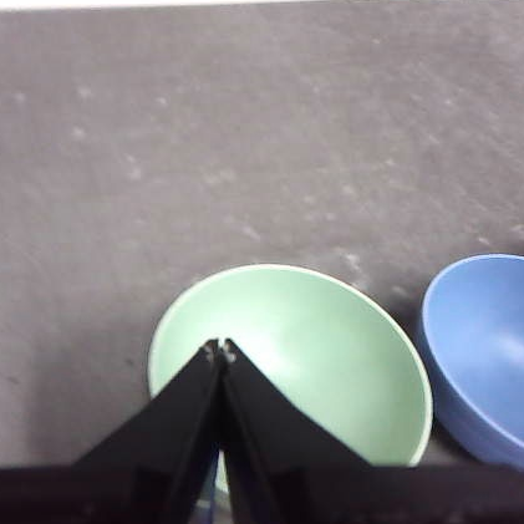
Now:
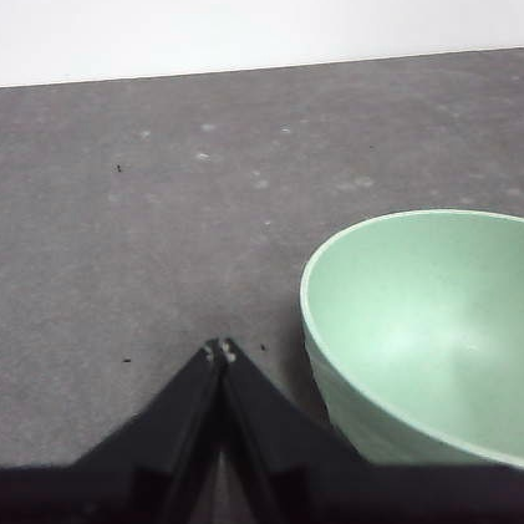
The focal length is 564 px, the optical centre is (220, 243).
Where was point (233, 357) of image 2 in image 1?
on the gripper
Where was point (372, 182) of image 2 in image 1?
[235, 174]
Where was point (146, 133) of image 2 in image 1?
[21, 98]
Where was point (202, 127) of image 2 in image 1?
[79, 92]
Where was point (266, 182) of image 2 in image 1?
[140, 171]
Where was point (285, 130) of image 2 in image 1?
[161, 100]
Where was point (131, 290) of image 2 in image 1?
[13, 303]
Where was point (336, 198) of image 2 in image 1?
[201, 193]
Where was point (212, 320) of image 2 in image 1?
[87, 336]
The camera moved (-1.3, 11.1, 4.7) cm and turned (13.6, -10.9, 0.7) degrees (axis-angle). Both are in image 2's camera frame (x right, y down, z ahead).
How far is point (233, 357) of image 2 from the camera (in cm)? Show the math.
Match in image 1: it moves with the camera, so can't triangulate
Depth by eye ≈ 11.9 cm
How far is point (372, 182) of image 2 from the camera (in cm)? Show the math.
Match in image 1: (235, 174)
Lens distortion: small
Without the rotation = (235, 174) rotated by (-13.6, 10.9, -0.7) degrees = (345, 308)
Parallax in y = 308 - 182 = 126 px
Pixels from centre = 308 - 243 = 65 px
Depth = (focal length · move down - pixels from centre · move ahead) / parallax = (564 · 11.1 - 65 · 4.7) / 126 = (6260.4 - 305.5) / 126 = 5954.9 / 126 = 47.3 cm
